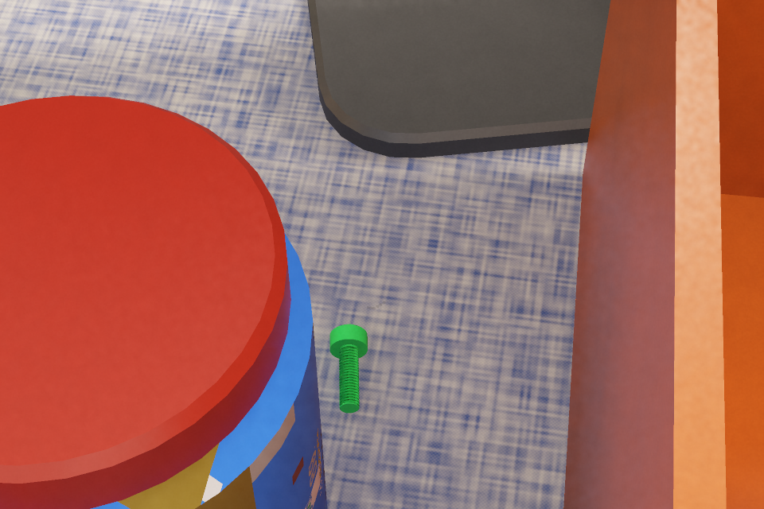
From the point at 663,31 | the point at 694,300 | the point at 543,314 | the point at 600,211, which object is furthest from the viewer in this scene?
the point at 543,314

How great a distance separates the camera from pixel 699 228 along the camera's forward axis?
0.17m

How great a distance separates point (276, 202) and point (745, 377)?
13.3cm

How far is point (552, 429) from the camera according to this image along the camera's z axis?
353 millimetres

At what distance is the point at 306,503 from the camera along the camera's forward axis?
0.28m

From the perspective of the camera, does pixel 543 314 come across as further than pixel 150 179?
Yes

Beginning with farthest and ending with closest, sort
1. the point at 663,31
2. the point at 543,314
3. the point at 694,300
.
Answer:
the point at 543,314 → the point at 663,31 → the point at 694,300

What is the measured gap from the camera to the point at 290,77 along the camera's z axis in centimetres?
42.6

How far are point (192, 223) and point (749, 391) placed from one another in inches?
6.60

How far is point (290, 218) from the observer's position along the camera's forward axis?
393 mm

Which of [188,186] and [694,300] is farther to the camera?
[188,186]

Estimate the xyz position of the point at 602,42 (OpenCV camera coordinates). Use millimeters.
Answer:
(64, -62, 420)

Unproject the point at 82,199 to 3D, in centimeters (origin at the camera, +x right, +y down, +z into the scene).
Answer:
(-5.2, -1.0, 25.2)

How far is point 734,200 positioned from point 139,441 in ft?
0.72

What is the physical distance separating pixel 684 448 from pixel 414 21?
0.28 meters

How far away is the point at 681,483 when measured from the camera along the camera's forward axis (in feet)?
0.50

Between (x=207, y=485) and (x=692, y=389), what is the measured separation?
103mm

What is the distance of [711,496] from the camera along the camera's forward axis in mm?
152

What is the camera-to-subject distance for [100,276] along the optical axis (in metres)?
0.24

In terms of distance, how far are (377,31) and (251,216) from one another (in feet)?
0.61

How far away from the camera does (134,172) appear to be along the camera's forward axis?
0.26 meters

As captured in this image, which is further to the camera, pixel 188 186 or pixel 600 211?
pixel 600 211

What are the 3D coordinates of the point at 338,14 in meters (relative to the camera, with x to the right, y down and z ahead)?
(-0.013, -0.071, 0.427)
